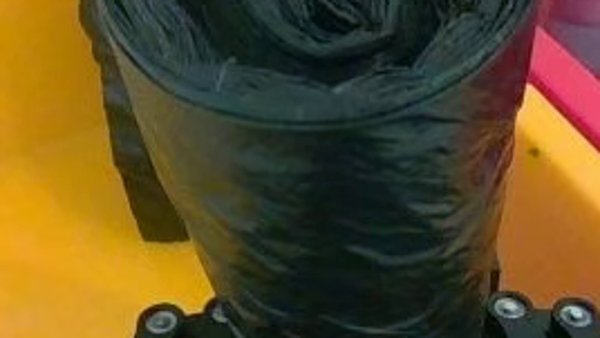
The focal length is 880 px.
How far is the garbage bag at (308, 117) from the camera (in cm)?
10.0
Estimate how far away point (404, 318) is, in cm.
11.7
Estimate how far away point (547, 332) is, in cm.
15.0
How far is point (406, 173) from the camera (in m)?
0.093
